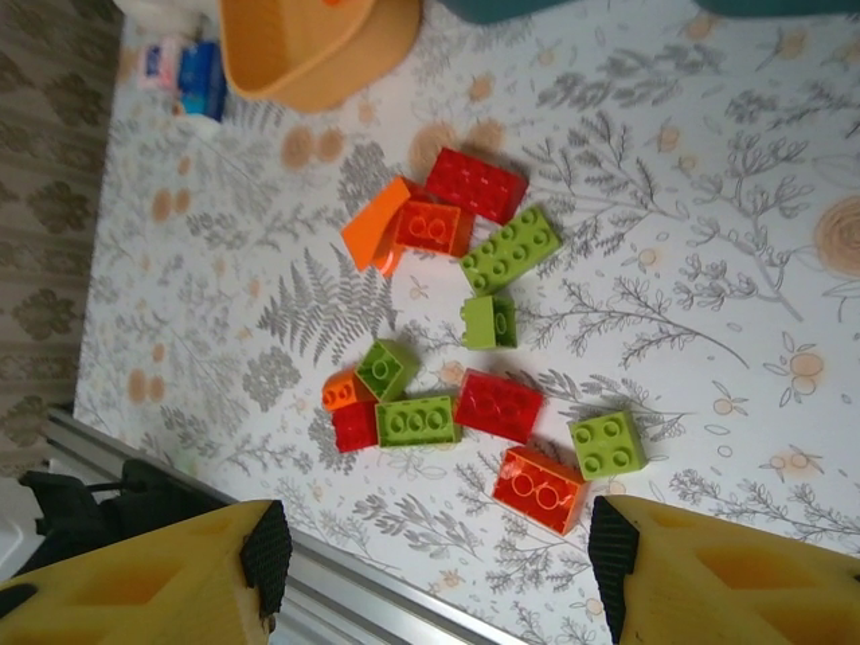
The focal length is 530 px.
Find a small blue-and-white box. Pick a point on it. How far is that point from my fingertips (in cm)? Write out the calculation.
Where the fingertips would meet: pixel (440, 521), depth ≈ 9.3 cm
Small blue-and-white box: pixel (203, 74), depth ≈ 50.5 cm
Forward = object depth - fingertip depth = 50.5 - 9.3 = 41.2 cm
Right of the fingertips ≈ -22.5 cm
Down from the fingertips ≈ -27.6 cm
Straight-line distance = √(forward² + right² + down²) = √(41.2² + (-22.5)² + (-27.6)²) = 54.5 cm
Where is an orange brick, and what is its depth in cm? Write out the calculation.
Pixel: (540, 491)
Edges: (500, 468), (581, 509)
Apparent size = √((581 - 500)² + (509 - 468)²) = 91 px
True size ≈ 5.1 cm
Distance = focal length · true size / apparent size = 530 · 5.1 / 91 = 29.7 cm
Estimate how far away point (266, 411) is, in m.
0.460
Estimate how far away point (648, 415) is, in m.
0.290
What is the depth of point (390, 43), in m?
0.374
